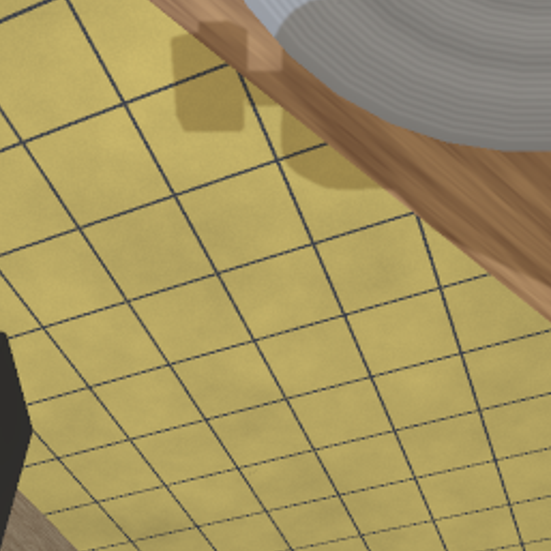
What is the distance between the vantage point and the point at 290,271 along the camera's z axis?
27.4 centimetres

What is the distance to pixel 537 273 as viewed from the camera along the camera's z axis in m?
0.277

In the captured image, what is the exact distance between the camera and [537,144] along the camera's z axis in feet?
0.727

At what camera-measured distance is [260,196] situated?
0.253m

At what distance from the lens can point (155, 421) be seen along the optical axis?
12.78 inches

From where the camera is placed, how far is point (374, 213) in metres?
0.259

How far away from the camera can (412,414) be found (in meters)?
0.326
